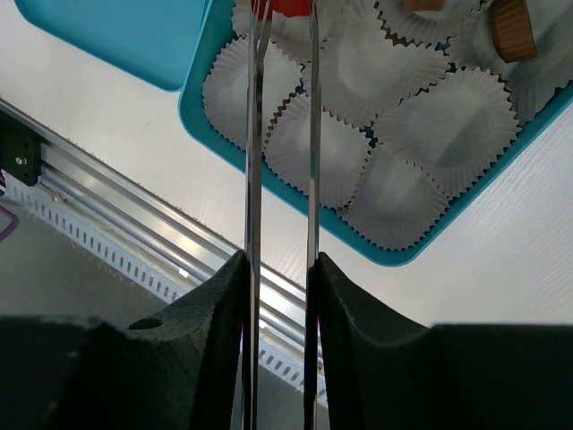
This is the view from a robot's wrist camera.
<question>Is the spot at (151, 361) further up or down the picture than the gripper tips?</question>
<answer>down</answer>
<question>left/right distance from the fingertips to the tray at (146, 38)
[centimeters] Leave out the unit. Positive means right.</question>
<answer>-11.3</answer>
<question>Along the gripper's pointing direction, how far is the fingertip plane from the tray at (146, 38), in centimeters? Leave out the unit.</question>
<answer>20.8</answer>
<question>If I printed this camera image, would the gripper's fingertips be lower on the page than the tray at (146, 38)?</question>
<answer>yes</answer>
